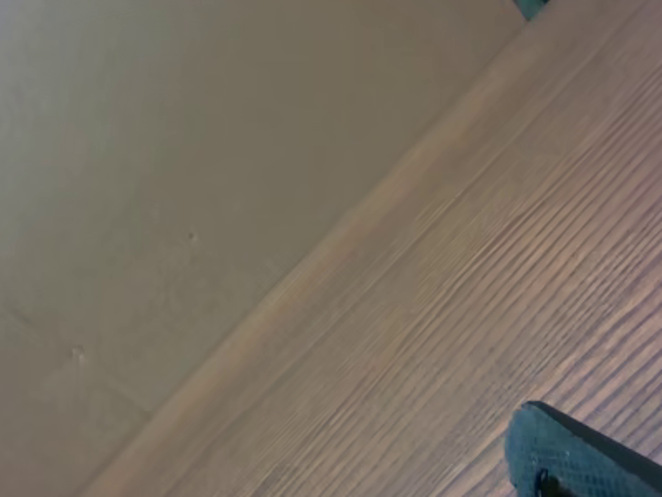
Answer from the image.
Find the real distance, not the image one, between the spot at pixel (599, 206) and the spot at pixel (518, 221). 5.8 cm
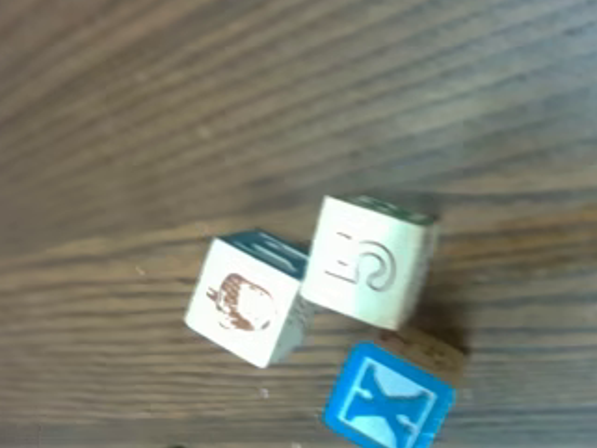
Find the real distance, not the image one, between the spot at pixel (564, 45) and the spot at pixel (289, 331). 11.7 cm
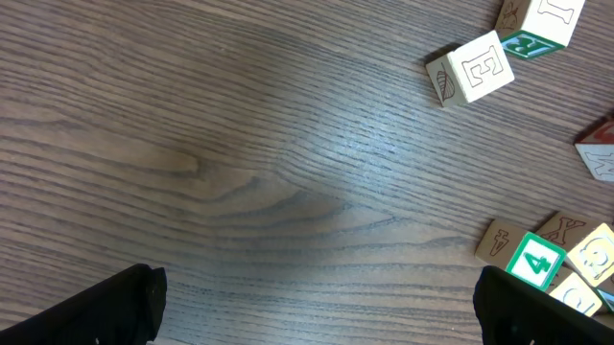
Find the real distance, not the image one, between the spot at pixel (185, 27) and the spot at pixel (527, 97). 22.5 cm
